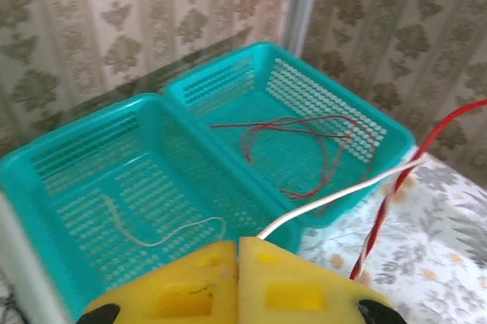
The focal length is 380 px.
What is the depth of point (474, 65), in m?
0.646
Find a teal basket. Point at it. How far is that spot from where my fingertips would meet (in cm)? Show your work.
Where the fingertips would meet: at (239, 259), depth: about 9.4 cm
Teal basket: at (137, 161), depth: about 65.6 cm
Ahead = object depth - fingertip depth = 65.6 - 9.4 = 56.2 cm
Right of the fingertips: about -16.3 cm
Down from the fingertips: about 3.6 cm
Straight-line distance = sqrt(ahead^2 + right^2 + down^2) = sqrt(56.2^2 + (-16.3)^2 + 3.6^2) = 58.6 cm
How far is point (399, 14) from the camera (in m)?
0.705
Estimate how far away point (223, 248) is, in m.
0.086
